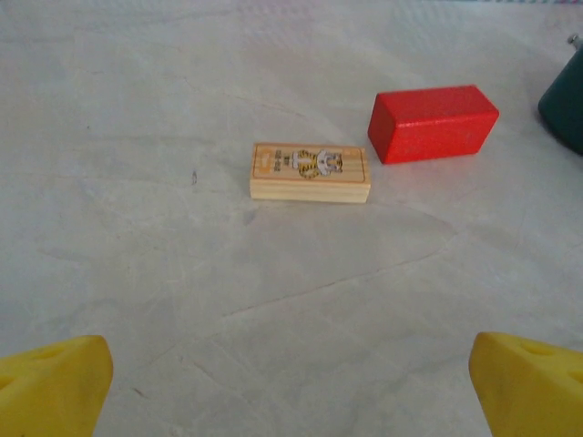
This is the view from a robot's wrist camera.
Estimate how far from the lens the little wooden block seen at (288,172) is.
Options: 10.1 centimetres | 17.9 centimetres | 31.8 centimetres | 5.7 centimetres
17.9 centimetres
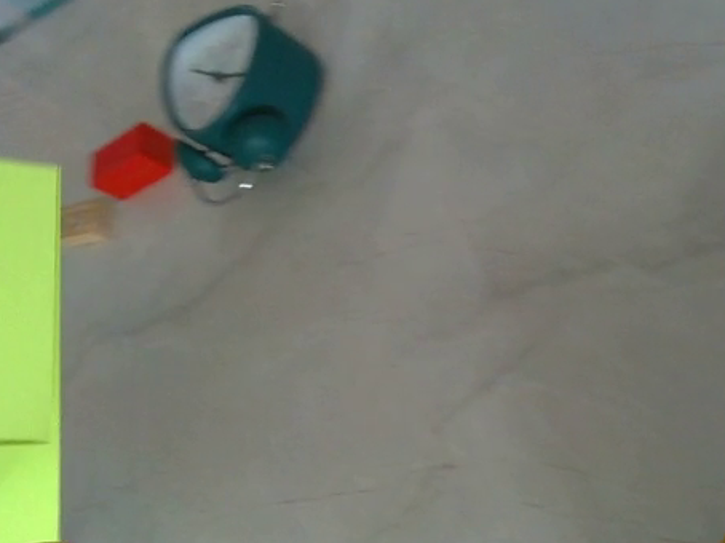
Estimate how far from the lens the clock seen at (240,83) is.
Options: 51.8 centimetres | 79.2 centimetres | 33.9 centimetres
33.9 centimetres
